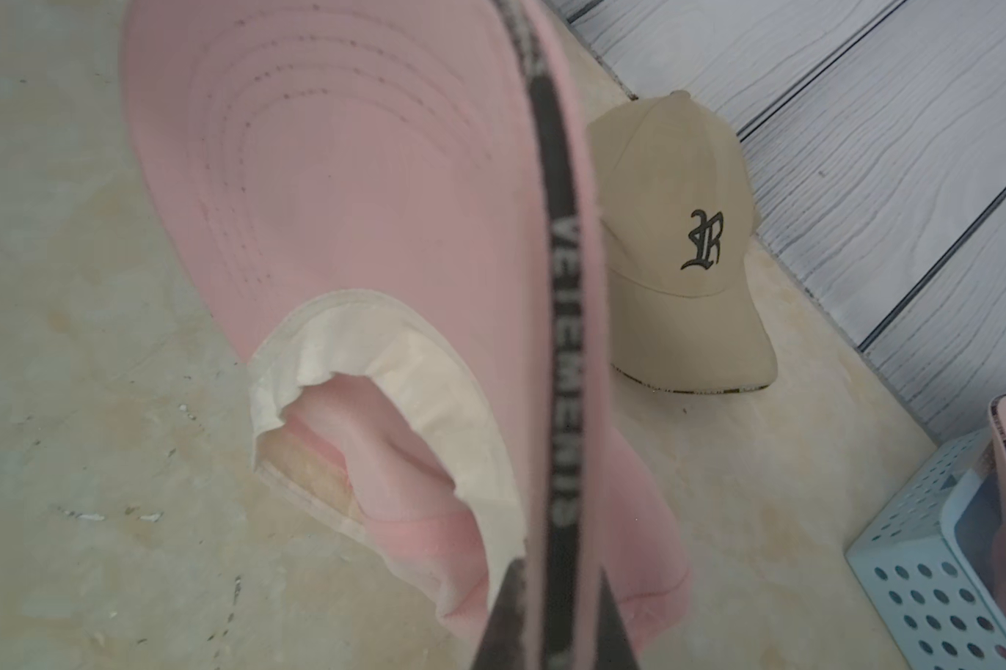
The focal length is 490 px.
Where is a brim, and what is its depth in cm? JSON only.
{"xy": [688, 344], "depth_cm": 34.6}
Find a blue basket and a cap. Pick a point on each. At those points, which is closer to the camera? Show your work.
Blue basket: pixel (918, 558), depth: about 30.2 cm
Cap: pixel (673, 179), depth: about 34.6 cm
Depths: 30.2 < 34.6
Closer: blue basket
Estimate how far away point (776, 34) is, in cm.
43.4
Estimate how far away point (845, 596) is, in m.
0.326
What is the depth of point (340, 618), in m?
0.226
